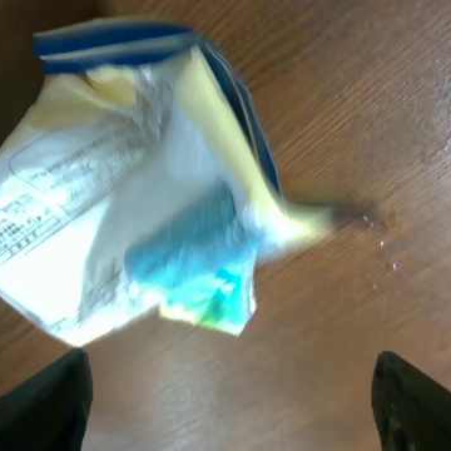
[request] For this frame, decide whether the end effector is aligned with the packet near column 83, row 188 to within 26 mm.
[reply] No.
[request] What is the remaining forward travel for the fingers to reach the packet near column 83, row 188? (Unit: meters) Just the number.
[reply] 0.085
